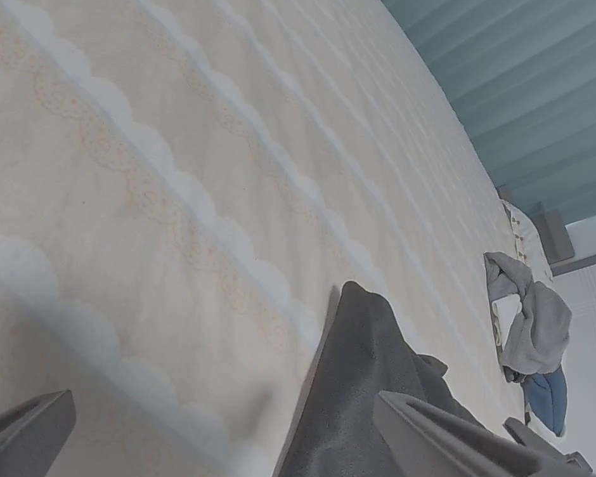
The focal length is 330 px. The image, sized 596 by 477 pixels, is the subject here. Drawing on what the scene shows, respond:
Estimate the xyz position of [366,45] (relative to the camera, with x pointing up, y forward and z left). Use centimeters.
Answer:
(29.9, 48.2, -11.9)

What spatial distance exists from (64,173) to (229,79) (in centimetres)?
12.6

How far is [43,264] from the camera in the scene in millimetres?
84

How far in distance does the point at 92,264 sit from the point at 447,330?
349 mm

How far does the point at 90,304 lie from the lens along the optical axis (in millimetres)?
93

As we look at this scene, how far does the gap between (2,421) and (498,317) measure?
0.633m

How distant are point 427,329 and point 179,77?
0.284 metres

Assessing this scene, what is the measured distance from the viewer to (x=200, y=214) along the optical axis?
0.464ft

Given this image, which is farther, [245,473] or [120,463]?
[245,473]

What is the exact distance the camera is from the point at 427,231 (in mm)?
371

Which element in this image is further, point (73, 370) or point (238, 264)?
point (238, 264)

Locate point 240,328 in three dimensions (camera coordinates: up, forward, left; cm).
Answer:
(-3.9, 13.9, 2.4)

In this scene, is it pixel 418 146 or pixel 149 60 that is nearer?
pixel 149 60

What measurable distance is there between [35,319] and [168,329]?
48mm

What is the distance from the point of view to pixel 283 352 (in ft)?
0.504

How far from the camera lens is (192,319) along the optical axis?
12.2 centimetres

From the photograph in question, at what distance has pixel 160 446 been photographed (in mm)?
94

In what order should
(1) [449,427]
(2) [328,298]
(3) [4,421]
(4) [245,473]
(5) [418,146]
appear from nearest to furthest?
(3) [4,421] → (1) [449,427] → (4) [245,473] → (2) [328,298] → (5) [418,146]

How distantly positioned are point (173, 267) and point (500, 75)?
1.624 m

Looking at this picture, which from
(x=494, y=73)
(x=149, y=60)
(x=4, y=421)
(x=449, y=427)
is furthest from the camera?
(x=494, y=73)

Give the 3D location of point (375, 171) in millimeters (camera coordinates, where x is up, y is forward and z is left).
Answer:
(61, 307, -72)

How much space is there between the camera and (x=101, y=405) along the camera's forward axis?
0.278 feet

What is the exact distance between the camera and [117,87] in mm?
126
